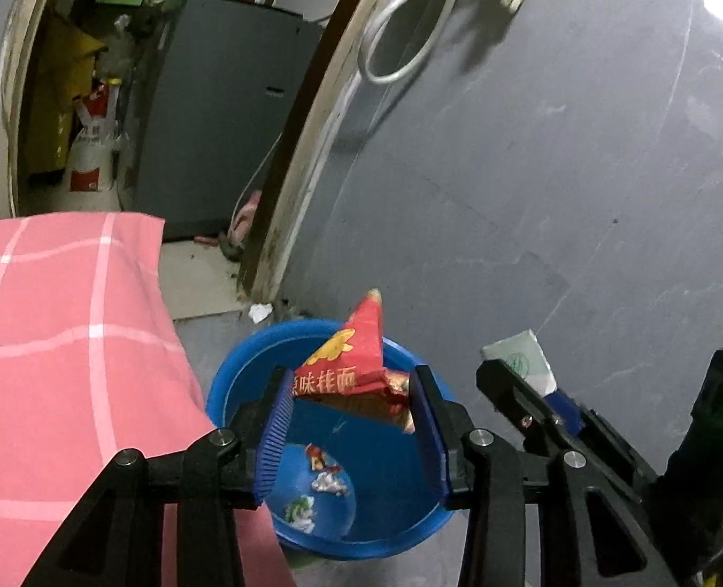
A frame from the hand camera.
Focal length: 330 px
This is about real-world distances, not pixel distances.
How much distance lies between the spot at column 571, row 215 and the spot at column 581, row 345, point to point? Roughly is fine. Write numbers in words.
twenty-three centimetres

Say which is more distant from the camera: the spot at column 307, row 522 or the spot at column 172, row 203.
the spot at column 172, row 203

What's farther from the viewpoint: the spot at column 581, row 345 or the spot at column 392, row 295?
the spot at column 392, row 295

